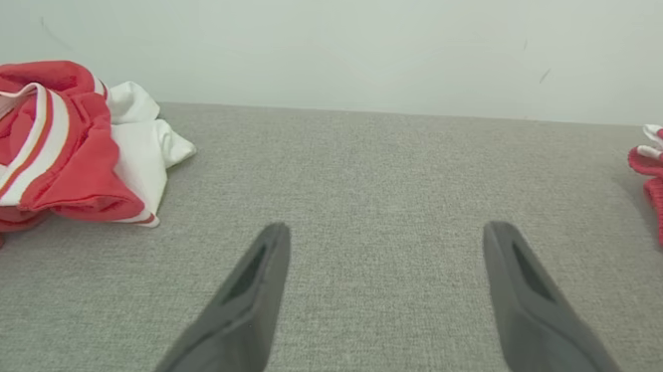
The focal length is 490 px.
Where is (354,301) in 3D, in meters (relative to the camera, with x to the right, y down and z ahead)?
(0.012, 0.056, 0.226)

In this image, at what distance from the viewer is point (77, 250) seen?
259mm

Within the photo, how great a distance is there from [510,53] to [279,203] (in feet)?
1.391

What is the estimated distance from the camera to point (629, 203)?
29.9 cm

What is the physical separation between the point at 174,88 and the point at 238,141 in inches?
11.17

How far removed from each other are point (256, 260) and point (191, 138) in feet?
0.988

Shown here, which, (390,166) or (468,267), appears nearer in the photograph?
(468,267)

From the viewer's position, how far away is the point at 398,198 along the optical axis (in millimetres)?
300

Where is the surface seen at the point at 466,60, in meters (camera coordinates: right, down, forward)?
(0.169, -0.157, 0.591)

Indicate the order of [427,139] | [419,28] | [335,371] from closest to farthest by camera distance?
[335,371] < [427,139] < [419,28]

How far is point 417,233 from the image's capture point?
0.883 ft

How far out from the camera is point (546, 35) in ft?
1.882

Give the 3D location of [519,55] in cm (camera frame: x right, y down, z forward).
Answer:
(23.5, -16.4, 58.5)

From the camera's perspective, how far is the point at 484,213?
28.7 cm

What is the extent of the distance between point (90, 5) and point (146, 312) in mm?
481

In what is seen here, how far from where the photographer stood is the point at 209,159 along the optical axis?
34.5 centimetres

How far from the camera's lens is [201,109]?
449 mm

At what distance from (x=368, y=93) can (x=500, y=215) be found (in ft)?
1.180

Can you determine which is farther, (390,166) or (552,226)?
(390,166)

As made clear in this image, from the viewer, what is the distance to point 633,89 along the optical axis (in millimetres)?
597

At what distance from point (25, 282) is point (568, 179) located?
333 mm

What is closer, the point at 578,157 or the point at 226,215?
the point at 226,215

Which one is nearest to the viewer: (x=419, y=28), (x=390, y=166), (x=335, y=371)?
(x=335, y=371)
